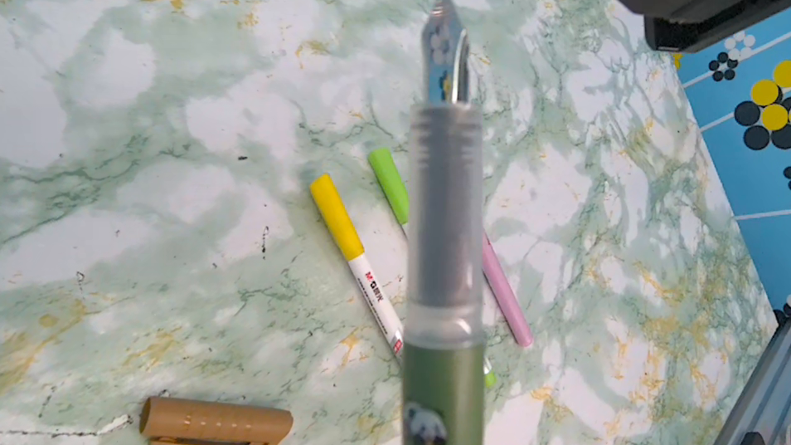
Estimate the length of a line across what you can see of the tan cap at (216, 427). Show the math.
Real size ≈ 5.6 cm
Opposite edges: (139, 419), (285, 435)
Size in the image = √((285 - 139)² + (435 - 419)²) = 147 px
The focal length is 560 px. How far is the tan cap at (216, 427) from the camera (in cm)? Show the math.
Distance = focal length · real size / size in the image = 560 · 5.6 / 147 = 21.3 cm
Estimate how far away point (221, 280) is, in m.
0.242
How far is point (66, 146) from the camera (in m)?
0.218
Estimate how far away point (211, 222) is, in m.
0.246
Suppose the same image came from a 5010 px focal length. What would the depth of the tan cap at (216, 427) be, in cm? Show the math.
Distance = focal length · real size / size in the image = 5010 · 5.6 / 147 = 190.9 cm
